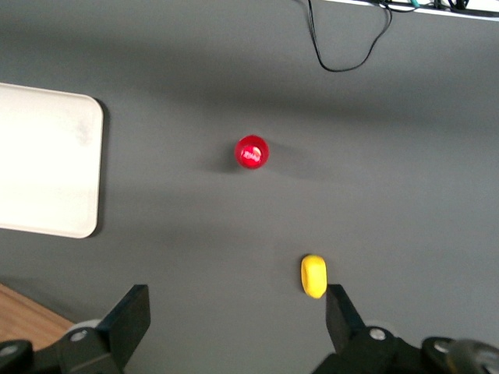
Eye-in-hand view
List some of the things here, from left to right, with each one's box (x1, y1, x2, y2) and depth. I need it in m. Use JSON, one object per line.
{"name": "white tray", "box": [0, 83, 103, 238], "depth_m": 0.550}
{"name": "brown wooden board", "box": [0, 284, 73, 351], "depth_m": 0.558}
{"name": "red ball", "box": [235, 135, 269, 169], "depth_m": 0.370}
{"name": "yellow oval object", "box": [301, 255, 327, 299], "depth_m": 0.547}

